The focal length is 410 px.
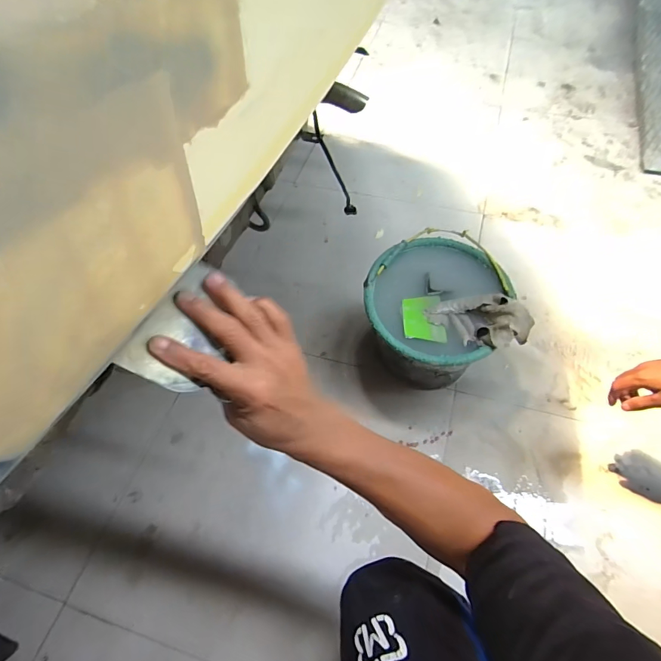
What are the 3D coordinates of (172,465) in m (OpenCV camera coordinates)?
(-0.328, 0.281, 0.850)

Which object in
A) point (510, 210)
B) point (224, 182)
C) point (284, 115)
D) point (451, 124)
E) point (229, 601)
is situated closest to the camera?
point (224, 182)

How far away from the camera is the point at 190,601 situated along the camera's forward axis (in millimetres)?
708

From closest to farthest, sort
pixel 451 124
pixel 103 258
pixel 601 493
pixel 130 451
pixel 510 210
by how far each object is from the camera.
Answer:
pixel 103 258
pixel 601 493
pixel 130 451
pixel 510 210
pixel 451 124

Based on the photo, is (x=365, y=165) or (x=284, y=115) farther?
(x=365, y=165)

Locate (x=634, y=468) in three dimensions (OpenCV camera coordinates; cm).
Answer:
(61.0, 27.8, 80.6)

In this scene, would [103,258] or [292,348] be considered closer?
[103,258]

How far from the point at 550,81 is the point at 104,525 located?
2167 mm

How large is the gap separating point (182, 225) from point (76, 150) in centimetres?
8.3

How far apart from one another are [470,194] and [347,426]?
1122 millimetres

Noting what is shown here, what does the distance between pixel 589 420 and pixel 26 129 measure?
3.279ft

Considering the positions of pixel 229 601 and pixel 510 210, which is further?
pixel 510 210

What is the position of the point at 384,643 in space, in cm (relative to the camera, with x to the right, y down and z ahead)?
(5.4, 31.1, 39.7)

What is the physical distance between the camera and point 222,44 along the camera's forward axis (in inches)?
9.36

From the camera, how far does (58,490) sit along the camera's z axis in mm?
830

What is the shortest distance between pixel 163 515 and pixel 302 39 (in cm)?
81.9

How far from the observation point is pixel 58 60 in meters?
0.162

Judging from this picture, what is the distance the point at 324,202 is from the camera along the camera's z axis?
130.5cm

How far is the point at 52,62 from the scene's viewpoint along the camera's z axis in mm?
161

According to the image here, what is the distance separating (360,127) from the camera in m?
1.563

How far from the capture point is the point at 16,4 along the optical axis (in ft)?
0.488

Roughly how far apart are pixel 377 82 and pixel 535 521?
170.7 cm

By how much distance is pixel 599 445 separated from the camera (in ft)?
2.682
